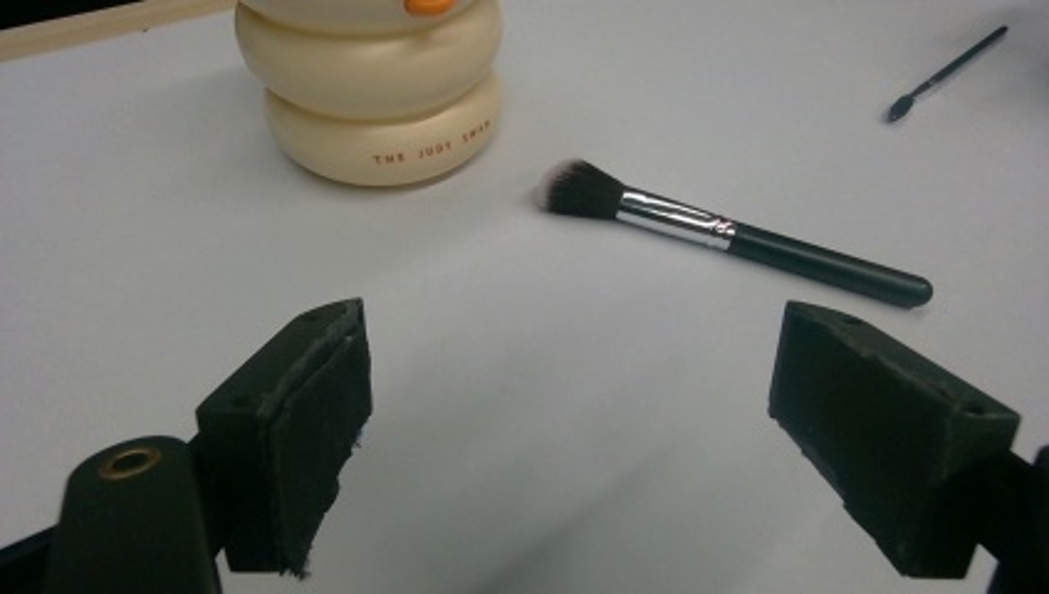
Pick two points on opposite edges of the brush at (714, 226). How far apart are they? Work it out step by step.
Real size ~ 15.2 cm
Edge pixels: (545, 180), (932, 285)
Size in the image = sqrt((932 - 545)**2 + (285 - 180)**2) = 401 px
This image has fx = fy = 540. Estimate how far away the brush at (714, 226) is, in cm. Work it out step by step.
Depth = focal length * real size / size in the image = 540 * 15.2 / 401 = 20.5 cm
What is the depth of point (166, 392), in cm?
16.9
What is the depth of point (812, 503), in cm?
15.5
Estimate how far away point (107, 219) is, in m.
0.215
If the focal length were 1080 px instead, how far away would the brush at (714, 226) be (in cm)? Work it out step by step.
Depth = focal length * real size / size in the image = 1080 * 15.2 / 401 = 40.9 cm
